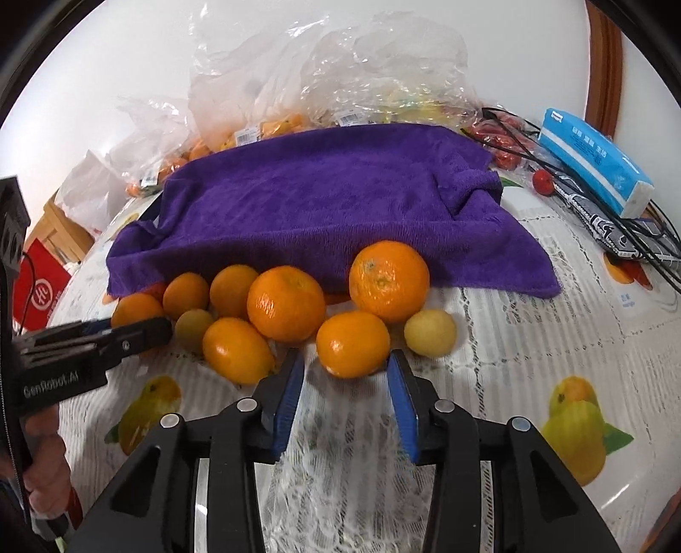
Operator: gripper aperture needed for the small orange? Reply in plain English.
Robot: Probably around 3.2 cm.
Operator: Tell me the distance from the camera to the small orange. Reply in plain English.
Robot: Estimated at 10.4 cm.
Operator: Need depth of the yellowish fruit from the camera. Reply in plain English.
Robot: Roughly 11.4 cm from the viewpoint.
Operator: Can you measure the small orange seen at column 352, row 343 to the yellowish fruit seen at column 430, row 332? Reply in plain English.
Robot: The distance is about 3.7 cm.
